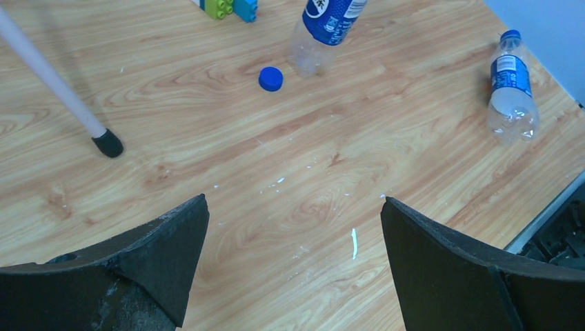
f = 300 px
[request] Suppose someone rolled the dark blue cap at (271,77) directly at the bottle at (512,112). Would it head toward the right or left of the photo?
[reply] Right.
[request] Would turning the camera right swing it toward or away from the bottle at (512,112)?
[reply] Toward.
